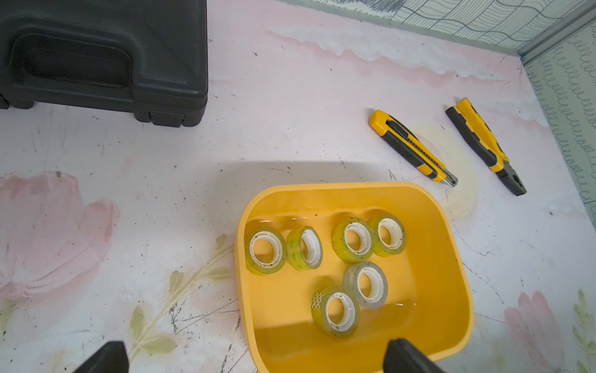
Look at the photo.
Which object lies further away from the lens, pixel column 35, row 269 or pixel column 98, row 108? pixel column 98, row 108
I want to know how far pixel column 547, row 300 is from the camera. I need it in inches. 18.1
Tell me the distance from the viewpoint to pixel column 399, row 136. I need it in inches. 16.5
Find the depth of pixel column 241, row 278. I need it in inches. 8.6
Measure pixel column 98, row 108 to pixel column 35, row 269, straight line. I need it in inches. 5.8
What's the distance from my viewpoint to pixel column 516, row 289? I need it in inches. 17.3
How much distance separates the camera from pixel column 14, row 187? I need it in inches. 8.3
